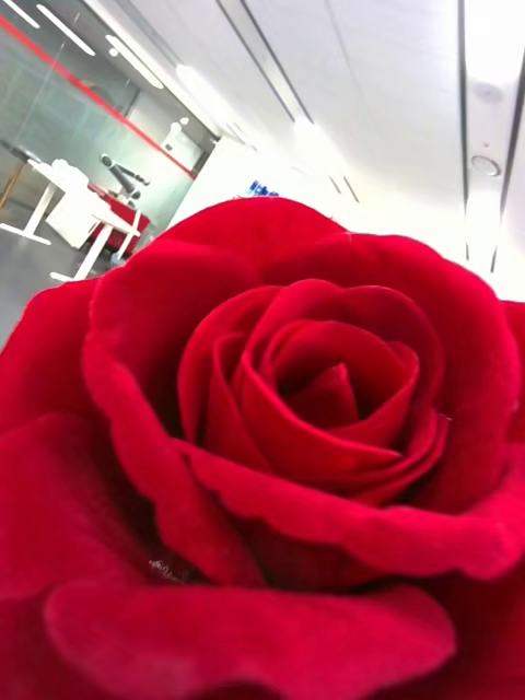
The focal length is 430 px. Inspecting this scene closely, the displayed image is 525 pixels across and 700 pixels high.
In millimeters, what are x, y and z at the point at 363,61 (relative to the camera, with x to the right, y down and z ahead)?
(737, -2057, 3020)

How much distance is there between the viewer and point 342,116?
3.890 m

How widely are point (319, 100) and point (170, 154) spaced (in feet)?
9.596

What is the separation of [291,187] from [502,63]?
399.2 centimetres

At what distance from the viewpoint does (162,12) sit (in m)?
4.097

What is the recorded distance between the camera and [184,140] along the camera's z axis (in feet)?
20.141

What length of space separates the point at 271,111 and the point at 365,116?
4.635ft

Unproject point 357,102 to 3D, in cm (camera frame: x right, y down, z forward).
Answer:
(80.3, -205.8, 352.3)

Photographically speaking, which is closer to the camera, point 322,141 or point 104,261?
point 322,141

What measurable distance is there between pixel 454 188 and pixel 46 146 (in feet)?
15.399

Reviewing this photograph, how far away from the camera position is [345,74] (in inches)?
129.37

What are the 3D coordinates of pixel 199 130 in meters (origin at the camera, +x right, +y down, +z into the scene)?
(-0.880, -3.204, 6.211)

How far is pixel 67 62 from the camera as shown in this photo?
507.0cm

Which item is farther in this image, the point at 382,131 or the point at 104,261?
the point at 104,261

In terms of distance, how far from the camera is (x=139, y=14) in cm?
441.6

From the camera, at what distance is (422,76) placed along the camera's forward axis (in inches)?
109.72

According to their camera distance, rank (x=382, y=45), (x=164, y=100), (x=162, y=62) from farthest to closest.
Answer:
(x=164, y=100)
(x=162, y=62)
(x=382, y=45)

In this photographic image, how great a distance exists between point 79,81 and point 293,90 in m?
2.939

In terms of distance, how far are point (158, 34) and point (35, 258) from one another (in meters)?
2.760

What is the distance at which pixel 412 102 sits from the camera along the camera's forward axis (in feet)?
10.157

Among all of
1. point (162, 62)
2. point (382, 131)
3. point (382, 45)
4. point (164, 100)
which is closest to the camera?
point (382, 45)

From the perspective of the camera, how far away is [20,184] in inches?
198.28

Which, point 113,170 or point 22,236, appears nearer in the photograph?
point 22,236
